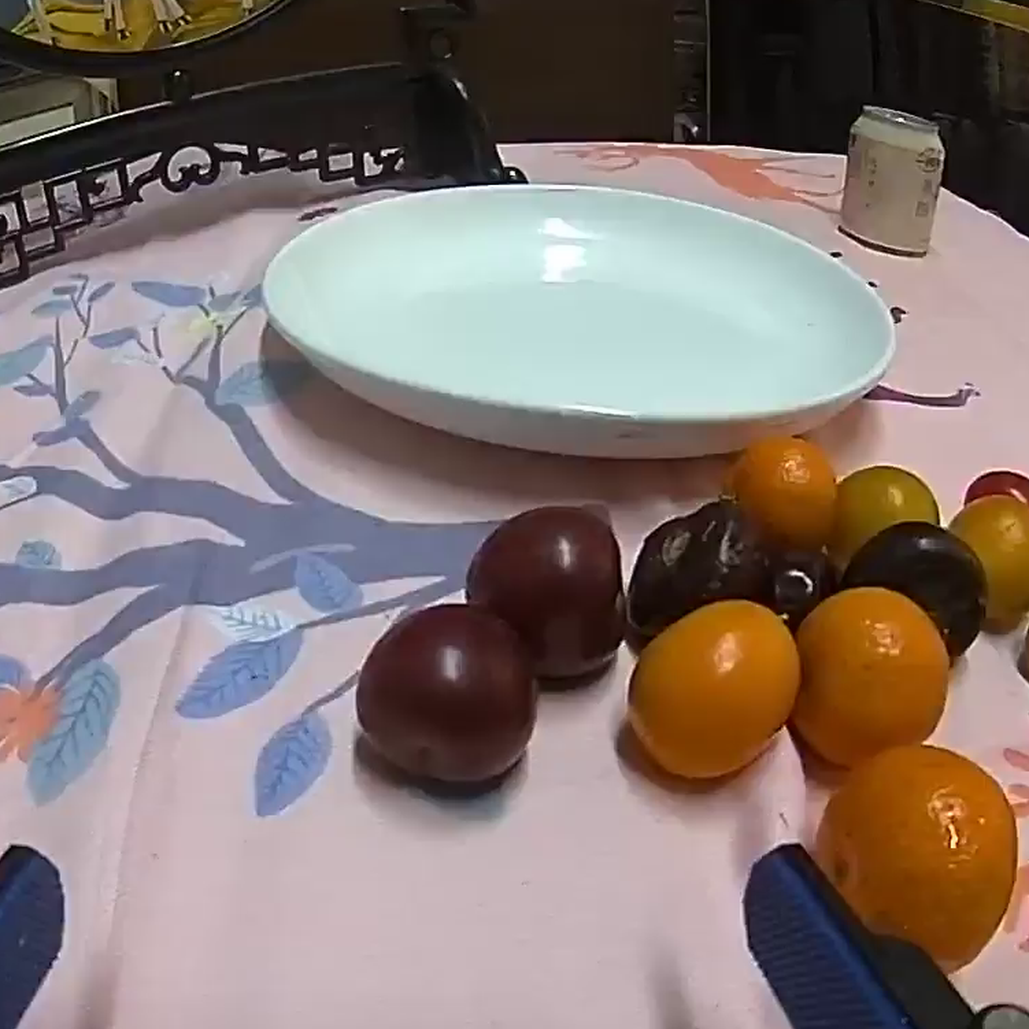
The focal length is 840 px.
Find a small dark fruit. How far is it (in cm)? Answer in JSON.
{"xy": [450, 684], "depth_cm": 16.8}
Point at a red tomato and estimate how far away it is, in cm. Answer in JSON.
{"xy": [1020, 485], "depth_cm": 21.4}
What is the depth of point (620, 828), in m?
0.172
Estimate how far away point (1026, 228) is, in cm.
140.7
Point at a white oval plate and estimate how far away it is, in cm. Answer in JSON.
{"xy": [540, 319], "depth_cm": 34.7}
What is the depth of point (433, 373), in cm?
31.2
